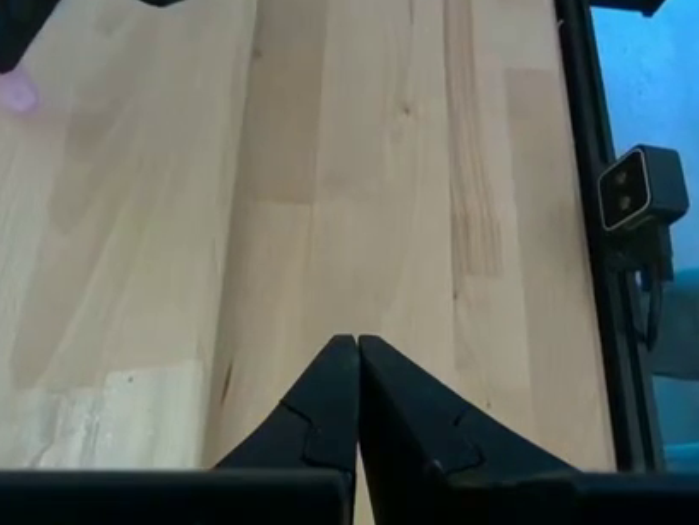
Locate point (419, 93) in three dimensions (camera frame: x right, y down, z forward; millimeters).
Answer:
(52, -127, 426)

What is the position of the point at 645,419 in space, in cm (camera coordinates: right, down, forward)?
(17.9, 9.6, 35.0)

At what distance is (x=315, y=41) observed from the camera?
1.415ft

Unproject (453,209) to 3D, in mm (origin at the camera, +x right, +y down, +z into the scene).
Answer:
(71, -36, 390)

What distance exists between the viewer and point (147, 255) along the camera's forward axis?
29.8 centimetres

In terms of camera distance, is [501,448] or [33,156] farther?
[33,156]

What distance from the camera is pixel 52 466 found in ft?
0.82

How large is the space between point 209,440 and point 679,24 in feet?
6.29

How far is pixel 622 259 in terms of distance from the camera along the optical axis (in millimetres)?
382

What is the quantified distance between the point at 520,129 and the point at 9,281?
35.8cm

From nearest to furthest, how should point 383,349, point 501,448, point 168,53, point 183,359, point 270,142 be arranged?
point 501,448 < point 383,349 < point 183,359 < point 168,53 < point 270,142

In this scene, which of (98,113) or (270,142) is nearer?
(98,113)

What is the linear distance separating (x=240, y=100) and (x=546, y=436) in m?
0.28

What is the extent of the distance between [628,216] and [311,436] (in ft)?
1.15

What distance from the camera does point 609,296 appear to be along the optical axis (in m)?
0.38

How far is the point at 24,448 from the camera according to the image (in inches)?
9.87

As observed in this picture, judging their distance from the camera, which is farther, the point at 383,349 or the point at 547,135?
the point at 547,135

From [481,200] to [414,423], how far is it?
0.34m

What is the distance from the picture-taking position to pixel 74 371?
26.8 centimetres

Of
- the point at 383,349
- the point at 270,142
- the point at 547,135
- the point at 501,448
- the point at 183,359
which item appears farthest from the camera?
the point at 547,135

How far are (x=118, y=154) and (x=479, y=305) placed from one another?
0.24 m

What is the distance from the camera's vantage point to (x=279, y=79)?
412 millimetres

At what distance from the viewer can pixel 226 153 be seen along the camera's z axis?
0.33 meters
